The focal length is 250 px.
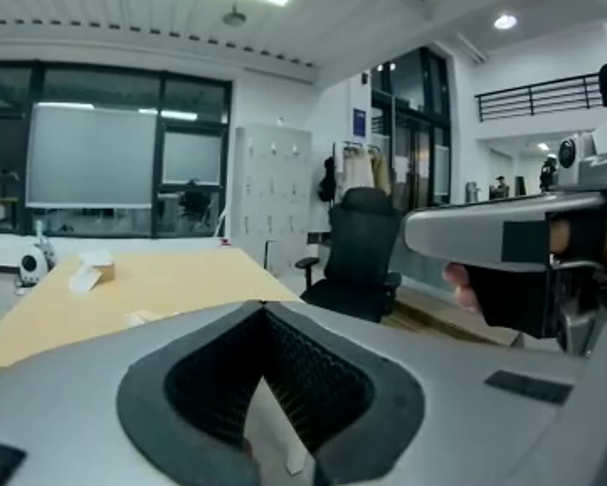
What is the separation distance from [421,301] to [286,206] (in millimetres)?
1698

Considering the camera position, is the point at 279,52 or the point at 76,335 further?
the point at 279,52

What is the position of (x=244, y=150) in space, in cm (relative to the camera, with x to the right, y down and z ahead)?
(-61.5, -97.3, 250.2)

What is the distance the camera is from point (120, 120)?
227.7cm

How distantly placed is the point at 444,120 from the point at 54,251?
7.853 meters

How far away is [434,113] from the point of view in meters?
5.258

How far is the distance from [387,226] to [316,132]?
2290 millimetres

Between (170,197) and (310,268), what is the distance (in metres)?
2.201

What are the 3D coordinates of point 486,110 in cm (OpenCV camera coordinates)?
(519.6, -328.0, 571.6)

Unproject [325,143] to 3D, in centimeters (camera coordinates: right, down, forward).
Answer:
(35.0, -142.7, 351.4)

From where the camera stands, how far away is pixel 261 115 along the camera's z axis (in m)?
2.928

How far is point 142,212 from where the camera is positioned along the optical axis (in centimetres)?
275.9

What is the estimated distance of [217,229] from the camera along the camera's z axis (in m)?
3.247

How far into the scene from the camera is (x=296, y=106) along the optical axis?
3.146 meters

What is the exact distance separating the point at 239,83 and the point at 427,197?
4.809 m

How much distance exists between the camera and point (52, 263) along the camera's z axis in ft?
6.455

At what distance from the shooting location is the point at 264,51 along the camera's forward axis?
254.4 cm

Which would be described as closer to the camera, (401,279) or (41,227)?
(401,279)

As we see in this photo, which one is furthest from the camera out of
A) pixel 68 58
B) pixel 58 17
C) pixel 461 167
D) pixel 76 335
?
pixel 461 167

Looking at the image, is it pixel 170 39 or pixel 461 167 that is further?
pixel 461 167

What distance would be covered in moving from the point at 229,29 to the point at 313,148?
6.355 ft

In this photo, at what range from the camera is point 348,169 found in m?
3.607

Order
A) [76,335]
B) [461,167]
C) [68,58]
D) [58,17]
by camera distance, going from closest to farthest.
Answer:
[76,335] < [58,17] < [68,58] < [461,167]
